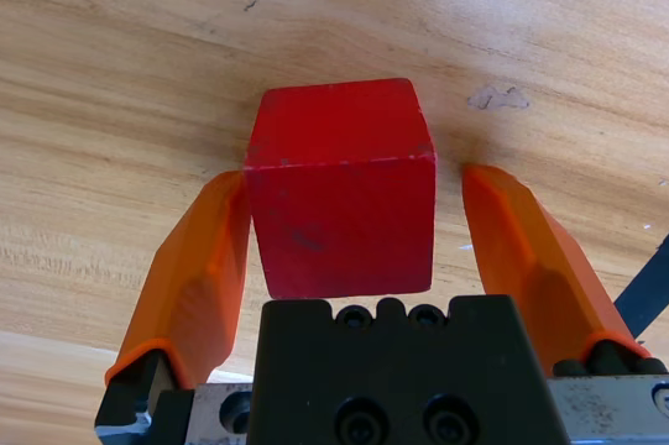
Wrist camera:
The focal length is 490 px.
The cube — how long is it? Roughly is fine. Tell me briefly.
Judging from the image, the cube is about 2 inches long.
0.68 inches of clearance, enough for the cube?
nope
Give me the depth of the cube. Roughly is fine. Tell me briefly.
In camera coordinates, the cube has a depth of 4 inches.
